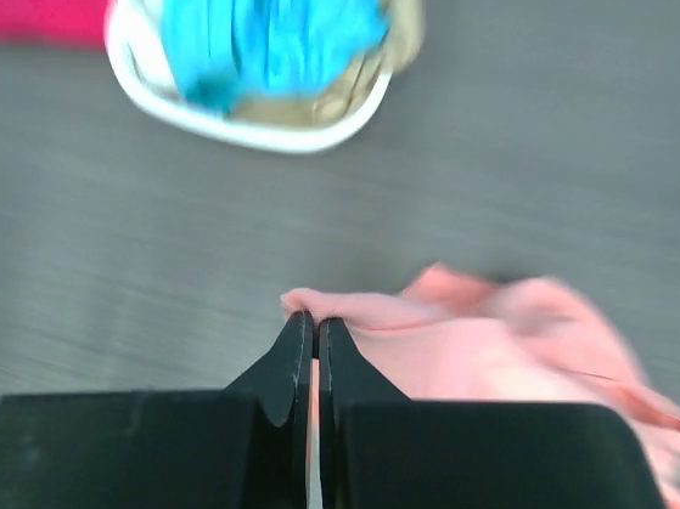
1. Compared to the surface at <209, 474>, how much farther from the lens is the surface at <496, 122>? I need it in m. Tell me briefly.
About 0.428 m further away.
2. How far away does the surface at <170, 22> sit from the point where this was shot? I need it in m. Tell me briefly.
Estimated at 0.319 m.
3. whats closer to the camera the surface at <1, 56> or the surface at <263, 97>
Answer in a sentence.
It looks like the surface at <263, 97> is nearer.
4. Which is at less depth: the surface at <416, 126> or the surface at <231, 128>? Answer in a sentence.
It's the surface at <231, 128>.
